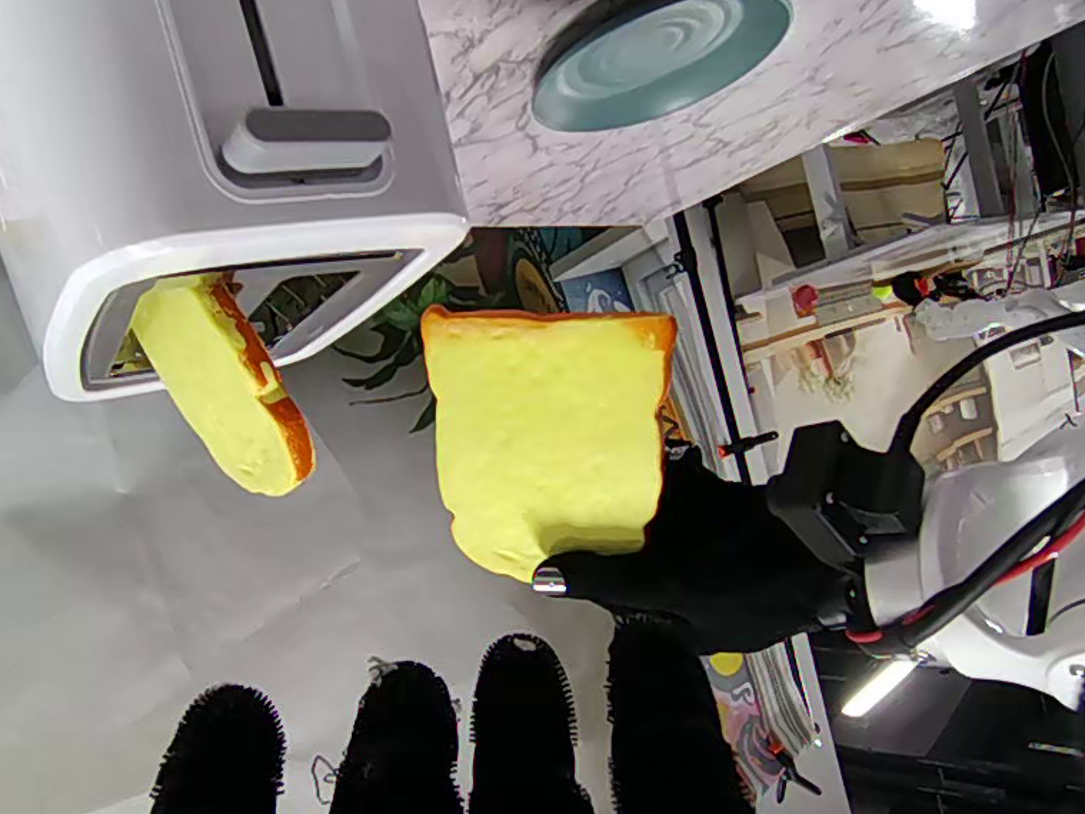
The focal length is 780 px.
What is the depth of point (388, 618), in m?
0.969
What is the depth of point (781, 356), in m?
2.688
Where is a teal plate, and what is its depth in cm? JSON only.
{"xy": [658, 59], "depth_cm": 55.4}
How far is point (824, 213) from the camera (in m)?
2.366
